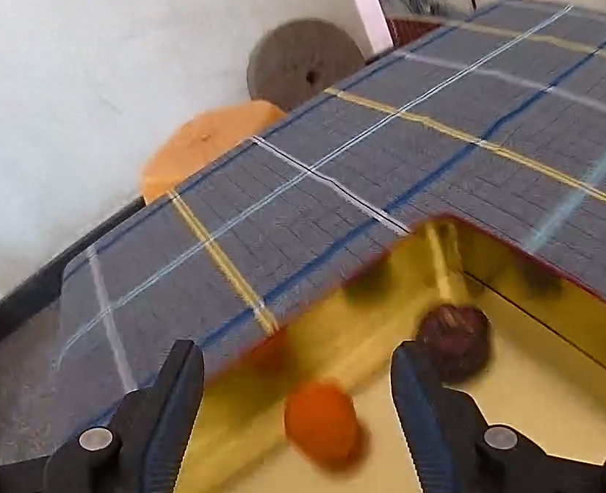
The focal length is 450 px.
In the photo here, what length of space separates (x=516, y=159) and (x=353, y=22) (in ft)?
5.273

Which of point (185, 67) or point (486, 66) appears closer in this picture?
point (486, 66)

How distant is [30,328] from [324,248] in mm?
1701

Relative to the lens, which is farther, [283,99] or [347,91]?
[283,99]

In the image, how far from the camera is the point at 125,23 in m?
1.321

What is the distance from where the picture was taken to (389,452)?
0.198 meters

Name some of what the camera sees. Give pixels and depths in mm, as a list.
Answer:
- orange fruit (319,424): 197 mm
- brown fruit (455,343): 205 mm

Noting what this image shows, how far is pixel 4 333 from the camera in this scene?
5.213 ft

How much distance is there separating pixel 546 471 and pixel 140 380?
0.283 m

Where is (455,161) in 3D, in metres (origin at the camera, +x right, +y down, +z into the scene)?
(0.120, -0.067, 0.338)

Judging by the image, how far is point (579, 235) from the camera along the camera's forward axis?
0.242 m

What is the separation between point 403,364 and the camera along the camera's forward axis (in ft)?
0.341

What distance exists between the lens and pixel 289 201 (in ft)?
1.247

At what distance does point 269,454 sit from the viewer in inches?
8.63

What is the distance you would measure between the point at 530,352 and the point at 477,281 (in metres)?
0.054

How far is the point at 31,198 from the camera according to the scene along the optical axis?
145.7 centimetres

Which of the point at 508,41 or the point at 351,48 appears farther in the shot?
the point at 351,48

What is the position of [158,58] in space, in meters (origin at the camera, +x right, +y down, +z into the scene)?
(-0.507, -0.658, 1.433)
